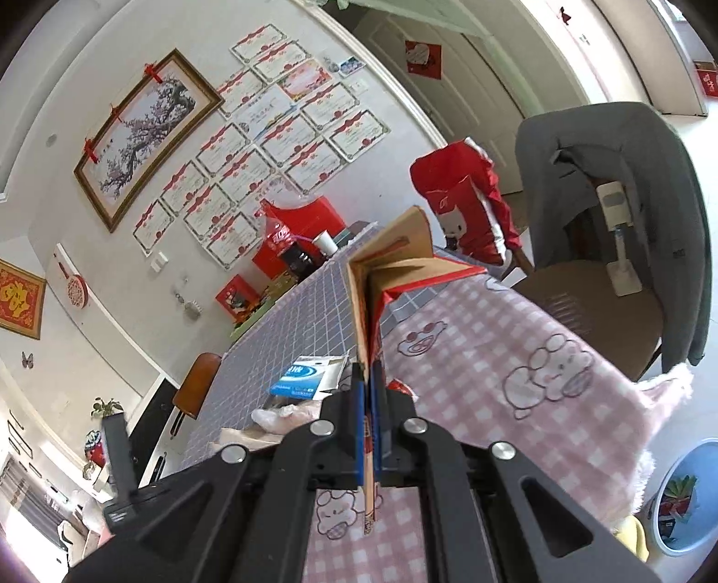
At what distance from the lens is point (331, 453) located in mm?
72

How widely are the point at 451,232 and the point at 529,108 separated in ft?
4.720

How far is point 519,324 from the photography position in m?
0.247

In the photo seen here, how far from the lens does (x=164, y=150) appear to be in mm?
1091

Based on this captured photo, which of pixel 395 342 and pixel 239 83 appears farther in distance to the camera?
pixel 239 83

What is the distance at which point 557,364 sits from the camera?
0.610 feet

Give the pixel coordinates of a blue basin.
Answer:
(691, 493)

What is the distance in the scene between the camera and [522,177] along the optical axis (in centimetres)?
62.5

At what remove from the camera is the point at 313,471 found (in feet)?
0.209

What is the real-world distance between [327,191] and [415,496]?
1348mm

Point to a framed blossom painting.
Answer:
(143, 130)

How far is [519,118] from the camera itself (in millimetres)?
1544

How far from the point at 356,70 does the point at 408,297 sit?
137.8 cm

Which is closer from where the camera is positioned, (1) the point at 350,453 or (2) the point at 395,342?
(1) the point at 350,453

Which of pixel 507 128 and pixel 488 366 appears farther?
pixel 507 128

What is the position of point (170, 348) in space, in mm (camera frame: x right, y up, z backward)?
(-1143, -335, -1411)

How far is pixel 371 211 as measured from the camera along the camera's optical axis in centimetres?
140.1

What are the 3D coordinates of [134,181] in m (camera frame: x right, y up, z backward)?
(-1.223, 0.614, -1.095)

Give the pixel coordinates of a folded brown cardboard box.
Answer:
[391, 268]

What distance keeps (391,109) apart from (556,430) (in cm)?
153.2
